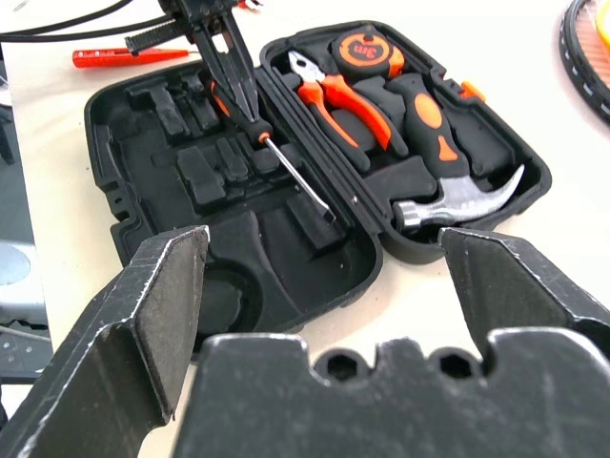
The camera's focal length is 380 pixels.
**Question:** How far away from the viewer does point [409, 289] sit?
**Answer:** approximately 9.6 inches

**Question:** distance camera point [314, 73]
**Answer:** approximately 12.8 inches

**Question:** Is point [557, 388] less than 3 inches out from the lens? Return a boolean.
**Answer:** true

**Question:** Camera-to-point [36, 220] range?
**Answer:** approximately 10.6 inches

